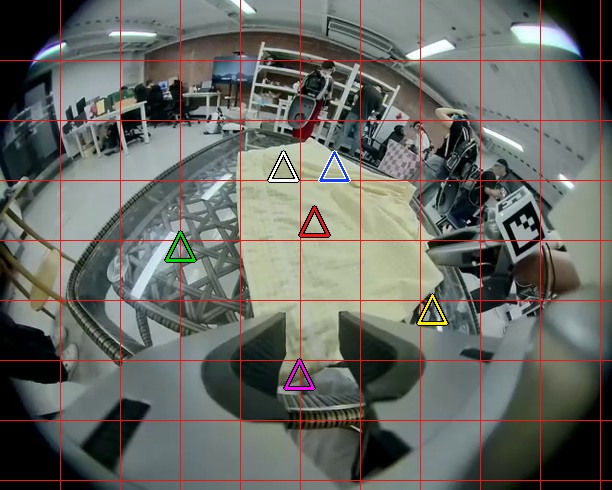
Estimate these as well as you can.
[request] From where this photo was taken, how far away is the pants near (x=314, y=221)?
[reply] Approximately 18.5 centimetres.
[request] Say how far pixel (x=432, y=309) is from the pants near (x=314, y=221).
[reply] Roughly 23.0 centimetres in a straight line.
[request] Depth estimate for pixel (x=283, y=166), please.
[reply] It's 23.0 centimetres away.
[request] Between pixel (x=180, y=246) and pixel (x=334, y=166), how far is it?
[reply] Around 31.4 centimetres.
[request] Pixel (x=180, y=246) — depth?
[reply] Its depth is about 12.2 centimetres.
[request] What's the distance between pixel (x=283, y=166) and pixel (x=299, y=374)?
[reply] ~27.7 centimetres
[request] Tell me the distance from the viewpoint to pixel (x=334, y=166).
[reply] 29.9 centimetres.
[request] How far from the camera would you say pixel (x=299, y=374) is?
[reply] I'd estimate 9.3 centimetres.
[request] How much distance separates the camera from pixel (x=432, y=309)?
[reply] It's roughly 17.5 centimetres from the lens.
